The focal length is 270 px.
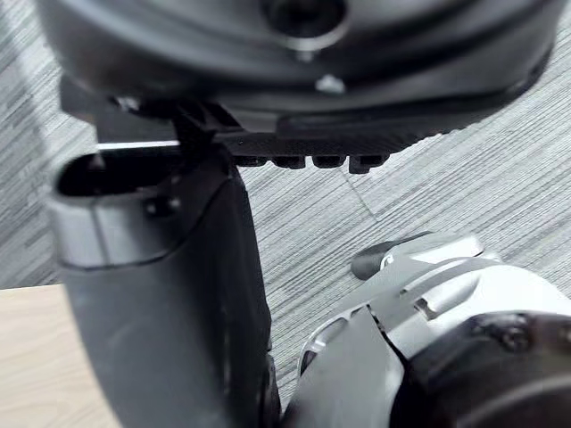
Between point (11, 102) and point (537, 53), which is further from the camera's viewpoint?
point (11, 102)

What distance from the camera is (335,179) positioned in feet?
2.000

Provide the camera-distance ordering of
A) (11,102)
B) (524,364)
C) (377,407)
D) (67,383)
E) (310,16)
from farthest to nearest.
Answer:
(11,102) > (67,383) > (524,364) > (377,407) > (310,16)

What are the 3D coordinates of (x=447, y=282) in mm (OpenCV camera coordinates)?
(45, 19, 78)

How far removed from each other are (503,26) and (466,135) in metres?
0.588

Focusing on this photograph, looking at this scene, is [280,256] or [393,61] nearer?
[393,61]

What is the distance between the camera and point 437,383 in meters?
0.064

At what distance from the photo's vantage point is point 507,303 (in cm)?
7.1

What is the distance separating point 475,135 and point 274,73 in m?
0.616

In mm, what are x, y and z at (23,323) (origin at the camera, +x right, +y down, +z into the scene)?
(-445, 175, 442)

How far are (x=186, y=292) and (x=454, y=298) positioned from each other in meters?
0.070

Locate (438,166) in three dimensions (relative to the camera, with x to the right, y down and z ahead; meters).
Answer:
(0.297, -0.104, 0.544)

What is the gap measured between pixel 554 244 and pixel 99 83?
66.7cm

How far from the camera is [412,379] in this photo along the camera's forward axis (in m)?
0.066

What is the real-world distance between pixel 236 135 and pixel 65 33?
0.113 ft

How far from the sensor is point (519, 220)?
49.6 centimetres

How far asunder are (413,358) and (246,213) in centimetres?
5.7

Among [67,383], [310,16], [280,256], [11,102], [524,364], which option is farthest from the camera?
[11,102]

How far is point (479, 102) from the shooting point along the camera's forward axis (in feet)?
0.200

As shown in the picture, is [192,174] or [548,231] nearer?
[192,174]

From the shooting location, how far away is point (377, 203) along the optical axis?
1.892 feet

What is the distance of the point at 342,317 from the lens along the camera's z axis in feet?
0.303

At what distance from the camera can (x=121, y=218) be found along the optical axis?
0.042m
